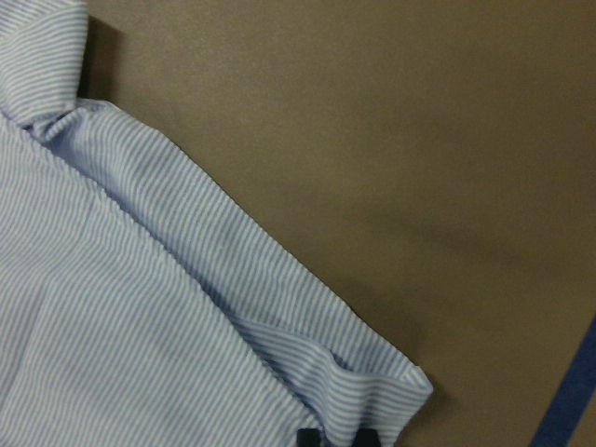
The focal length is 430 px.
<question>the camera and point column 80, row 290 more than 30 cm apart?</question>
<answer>No.</answer>
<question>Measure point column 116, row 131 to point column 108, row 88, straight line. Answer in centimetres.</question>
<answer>It comes to 3.0 cm.</answer>
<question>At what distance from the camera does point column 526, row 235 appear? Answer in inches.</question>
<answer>Roughly 5.9 in.</answer>
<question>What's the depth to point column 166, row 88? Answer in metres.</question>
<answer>Around 0.187 m.</answer>
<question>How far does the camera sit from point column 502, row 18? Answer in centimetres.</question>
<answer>15.4 cm or so.</answer>
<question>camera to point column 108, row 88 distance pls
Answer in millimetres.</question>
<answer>Point column 108, row 88 sits about 194 mm away.</answer>
